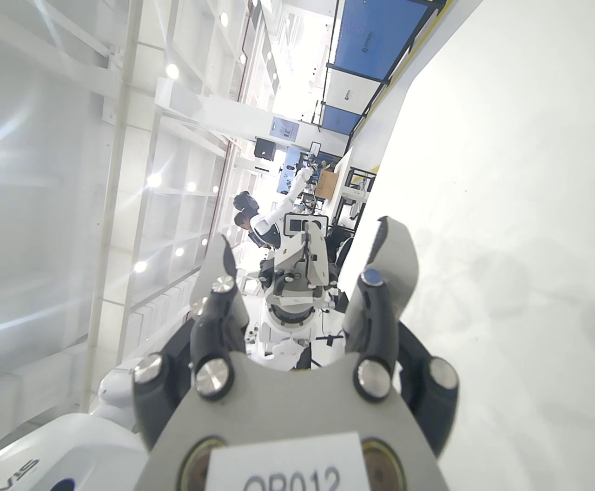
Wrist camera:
<question>Depth reading at the surface at (x=474, y=248) (centimeters)? Answer in JSON.</question>
<answer>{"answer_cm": 21.0}</answer>
<question>quick q: the surface at (x=230, y=150) farther from cam than the surface at (x=165, y=375)? Answer in JSON.</question>
<answer>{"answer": true}</answer>
<question>Which object has the greater depth, the surface at (x=441, y=393) or the surface at (x=274, y=85)? Answer in JSON.</question>
<answer>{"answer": "surface at (x=274, y=85)"}</answer>
<question>Say the depth of the surface at (x=370, y=280). Give it in centimeters. Answer in JSON.</question>
<answer>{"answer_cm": 8.7}</answer>
<question>In this photo, does the surface at (x=294, y=16) lie less than 200 cm from the point the shot was taken from? Answer in JSON.</question>
<answer>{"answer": false}</answer>
<question>If I drew a straight line from the surface at (x=474, y=248) to the surface at (x=274, y=85), how long would it be (centimeters)? Answer in JSON.</question>
<answer>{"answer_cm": 636.1}</answer>
